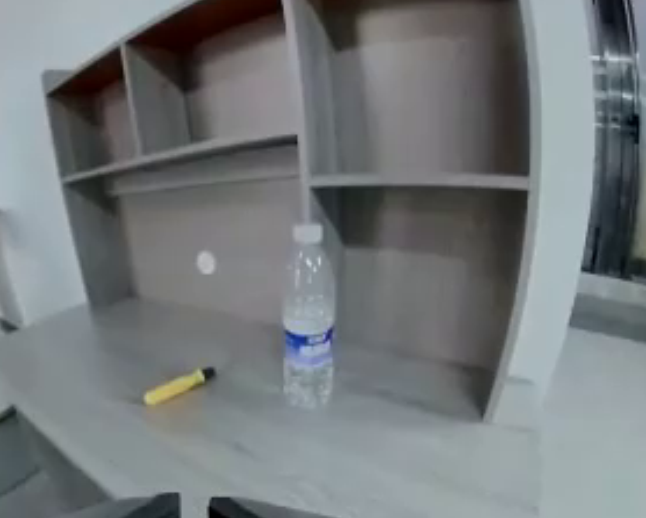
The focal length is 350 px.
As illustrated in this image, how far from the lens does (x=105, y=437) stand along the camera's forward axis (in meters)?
0.326

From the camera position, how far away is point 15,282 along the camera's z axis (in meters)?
1.163

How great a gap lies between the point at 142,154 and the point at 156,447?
47.3 cm

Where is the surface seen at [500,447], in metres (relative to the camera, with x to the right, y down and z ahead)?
(0.213, 0.198, 0.372)

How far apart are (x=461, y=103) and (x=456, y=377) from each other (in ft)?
1.202

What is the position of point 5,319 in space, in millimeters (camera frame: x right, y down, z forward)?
(-1656, 272, 1334)

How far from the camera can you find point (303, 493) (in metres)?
0.293

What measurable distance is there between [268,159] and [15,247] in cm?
125.5

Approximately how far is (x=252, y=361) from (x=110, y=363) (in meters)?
0.247

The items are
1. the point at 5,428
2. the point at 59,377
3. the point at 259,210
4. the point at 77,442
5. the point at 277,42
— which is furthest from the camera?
the point at 5,428

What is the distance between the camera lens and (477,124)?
47.1cm

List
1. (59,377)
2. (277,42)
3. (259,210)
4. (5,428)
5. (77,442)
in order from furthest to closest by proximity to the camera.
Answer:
1. (5,428)
2. (259,210)
3. (277,42)
4. (59,377)
5. (77,442)

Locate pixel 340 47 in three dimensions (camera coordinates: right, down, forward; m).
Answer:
(0.040, -0.303, 0.503)

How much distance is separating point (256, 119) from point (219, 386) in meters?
0.438

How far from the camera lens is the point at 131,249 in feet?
2.616

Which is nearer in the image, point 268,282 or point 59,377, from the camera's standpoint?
point 59,377

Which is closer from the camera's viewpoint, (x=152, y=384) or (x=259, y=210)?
(x=152, y=384)

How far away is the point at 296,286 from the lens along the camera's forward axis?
392 mm

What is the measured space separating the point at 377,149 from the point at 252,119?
0.217m

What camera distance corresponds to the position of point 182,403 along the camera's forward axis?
1.351 feet

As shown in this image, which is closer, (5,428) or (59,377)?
(59,377)

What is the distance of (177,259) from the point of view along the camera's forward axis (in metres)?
0.740

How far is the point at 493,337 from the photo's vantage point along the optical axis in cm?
51.8
